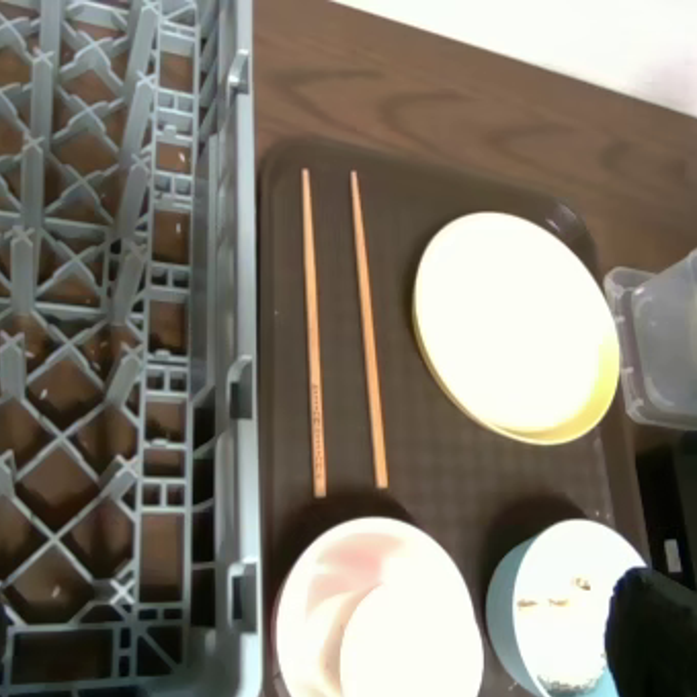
I need to move sideways to line up with the light blue bowl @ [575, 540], and the move is 18.8 centimeters right.
The gap between the jaw tips and the black tray @ [484, 488] is about 39.6 centimeters.
